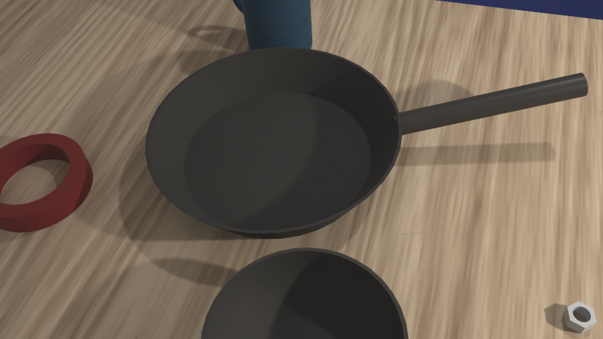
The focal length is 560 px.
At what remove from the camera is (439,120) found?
520 millimetres

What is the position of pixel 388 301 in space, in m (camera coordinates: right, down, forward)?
(0.063, 0.095, 0.404)

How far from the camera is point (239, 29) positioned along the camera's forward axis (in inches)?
27.73

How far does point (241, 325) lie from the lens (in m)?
0.427

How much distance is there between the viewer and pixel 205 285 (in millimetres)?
473

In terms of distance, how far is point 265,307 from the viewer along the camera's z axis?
0.439m

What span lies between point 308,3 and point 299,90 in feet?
0.325

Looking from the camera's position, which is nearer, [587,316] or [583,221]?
[587,316]

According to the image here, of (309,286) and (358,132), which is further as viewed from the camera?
(358,132)

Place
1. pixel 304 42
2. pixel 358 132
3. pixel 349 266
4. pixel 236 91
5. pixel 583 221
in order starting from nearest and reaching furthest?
pixel 349 266
pixel 583 221
pixel 358 132
pixel 236 91
pixel 304 42

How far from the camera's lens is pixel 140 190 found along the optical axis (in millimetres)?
544

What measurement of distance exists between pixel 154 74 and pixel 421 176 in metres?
0.333

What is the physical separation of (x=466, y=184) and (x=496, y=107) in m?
0.076

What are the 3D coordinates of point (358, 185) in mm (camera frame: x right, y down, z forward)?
(53, 15, 527)

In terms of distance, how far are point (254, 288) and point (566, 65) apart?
0.436 m

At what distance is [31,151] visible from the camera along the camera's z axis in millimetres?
565

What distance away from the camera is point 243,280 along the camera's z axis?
423 mm
